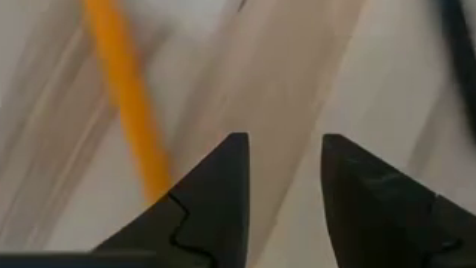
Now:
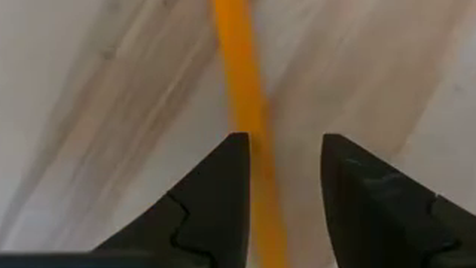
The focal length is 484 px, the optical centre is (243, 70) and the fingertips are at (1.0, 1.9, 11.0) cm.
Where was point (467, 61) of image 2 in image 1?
[340, 93]
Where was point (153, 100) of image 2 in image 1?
[62, 164]
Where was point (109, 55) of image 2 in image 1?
[21, 127]
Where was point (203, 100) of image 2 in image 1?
[107, 157]
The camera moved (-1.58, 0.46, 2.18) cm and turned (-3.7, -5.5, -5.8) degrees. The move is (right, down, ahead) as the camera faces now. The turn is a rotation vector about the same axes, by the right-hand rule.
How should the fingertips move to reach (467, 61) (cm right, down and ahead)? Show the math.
Same point in image 1: (340, 93)
Lens distortion: small
With the camera's turn undone = (340, 93) rotated by (3.7, 5.5, 5.8) degrees = (388, 74)
Shift in x = 388 − 467 = -79 px
Pixels from centre = 388 − 243 = 145 px
Depth = (focal length × move right − pixels from centre × move ahead) / shift = (484 × (-1.58) − 145 × 2.18) / (-79) = (-764.72 − 316.1) / (-79) = -1080.82 / (-79) = 13.7 cm
Right of the camera = (x − centre x) × depth / focal length = (467 − 243) × 13.7 / 484 = 6.3 cm
Down from the camera = (y − centre y) × depth / focal length = (61 − 70) × 13.7 / 484 = -0.3 cm
From the fingertips = (right, down, depth) − fingertips = (6.3, -0.3, 13.7) − (1.0, 1.9, 11.0) = (5.3, -2.2, 2.7) cm
Between the fingers? no
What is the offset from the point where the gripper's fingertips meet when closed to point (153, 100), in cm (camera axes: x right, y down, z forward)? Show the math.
Same point in image 1: (62, 164)
Lens distortion: small
With the camera's turn undone = (62, 164) rotated by (3.7, 5.5, 5.8) degrees = (108, 114)
Shift in x = 108 − 153 = -45 px
Pixels from centre = 108 − 243 = -135 px
Depth = (focal length × move right − pixels from centre × move ahead) / shift = (484 × (-1.58) − (-135) × 2.18) / (-45) = (-764.72 − (-294.3)) / (-45) = -470.42 / (-45) = 10.5 cm
Right of the camera = (x − centre x) × depth / focal length = (153 − 243) × 10.5 / 484 = -2.0 cm
Down from the camera = (y − centre y) × depth / focal length = (100 − 70) × 10.5 / 484 = 0.7 cm
From the fingertips = (right, down, depth) − fingertips = (-2.0, 0.7, 10.5) − (1.0, 1.9, 11.0) = (-3.0, -1.2, -0.5) cm
Between the fingers? maybe
